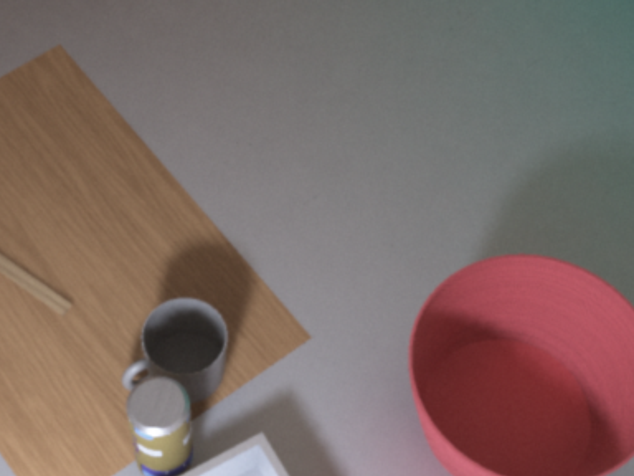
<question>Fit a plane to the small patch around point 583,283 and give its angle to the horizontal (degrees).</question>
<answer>79°</answer>
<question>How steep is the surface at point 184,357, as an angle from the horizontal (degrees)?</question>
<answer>0°</answer>
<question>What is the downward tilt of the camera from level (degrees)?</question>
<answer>60°</answer>
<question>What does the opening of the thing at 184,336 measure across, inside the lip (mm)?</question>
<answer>76 mm</answer>
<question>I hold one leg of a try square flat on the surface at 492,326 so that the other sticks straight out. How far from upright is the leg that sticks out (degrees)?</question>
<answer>75°</answer>
